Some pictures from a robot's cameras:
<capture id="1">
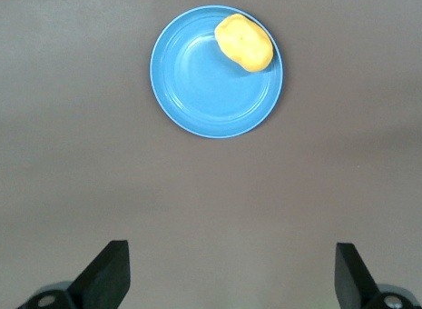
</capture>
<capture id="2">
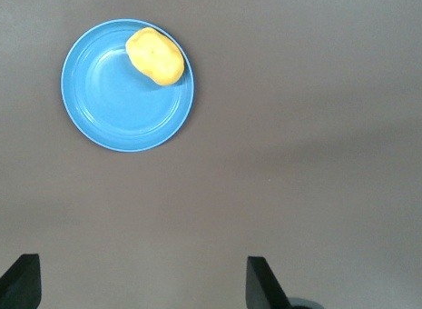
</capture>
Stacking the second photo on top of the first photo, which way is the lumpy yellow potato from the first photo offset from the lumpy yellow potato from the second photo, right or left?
Right
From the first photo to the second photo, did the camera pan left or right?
Right
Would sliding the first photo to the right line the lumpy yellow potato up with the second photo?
No
